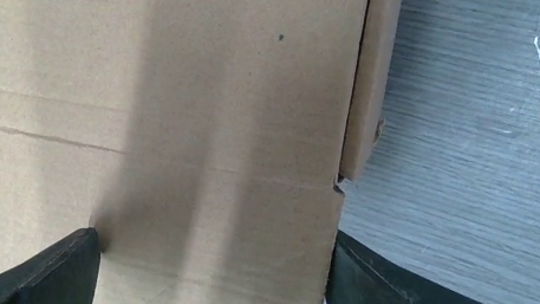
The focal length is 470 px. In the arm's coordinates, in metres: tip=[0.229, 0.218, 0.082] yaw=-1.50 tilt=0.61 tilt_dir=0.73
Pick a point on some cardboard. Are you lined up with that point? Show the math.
Cardboard: pixel (127, 62)
Spot straight below the gripper: (204, 234)
Error right in the picture ≈ -0.023 m
Error up in the picture ≈ 0.054 m
Picture right, in the arm's axes = (cos(yaw), sin(yaw)) = (cos(-1.50), sin(-1.50)) = (0.071, -0.997)
Picture up, in the arm's axes = (-sin(yaw), cos(yaw)) = (0.997, 0.071)
Move = error right · picture right + error up · picture up = -0.023 · (0.071, -0.997) + 0.054 · (0.997, 0.071) = (0.052, 0.027) m
Goal = tip + move = (0.229, 0.218) + (0.052, 0.027) = (0.281, 0.245) m
Distance to move = √(0.052² + 0.027²) = 0.059 m
Lined up (within 0.02 m)? 0.059 ≥ 0.02, so no
